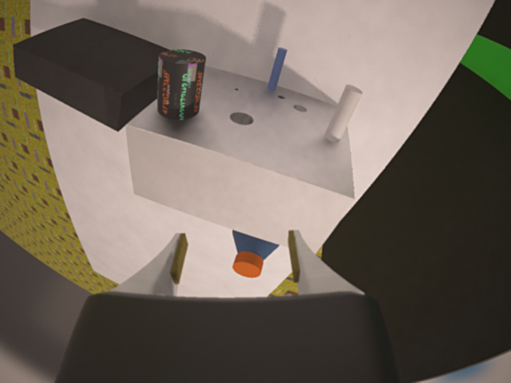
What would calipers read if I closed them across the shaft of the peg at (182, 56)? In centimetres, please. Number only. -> 3.4
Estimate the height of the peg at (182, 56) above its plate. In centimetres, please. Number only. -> 4.4
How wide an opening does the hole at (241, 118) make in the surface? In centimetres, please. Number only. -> 1.9
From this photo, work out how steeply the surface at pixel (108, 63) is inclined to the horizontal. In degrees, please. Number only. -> 90
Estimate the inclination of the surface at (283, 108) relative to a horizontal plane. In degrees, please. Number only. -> 90
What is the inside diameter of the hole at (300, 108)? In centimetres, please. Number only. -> 1.4
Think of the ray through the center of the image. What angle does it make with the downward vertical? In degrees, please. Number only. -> 44
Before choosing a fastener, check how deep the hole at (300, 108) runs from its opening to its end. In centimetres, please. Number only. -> 0.3
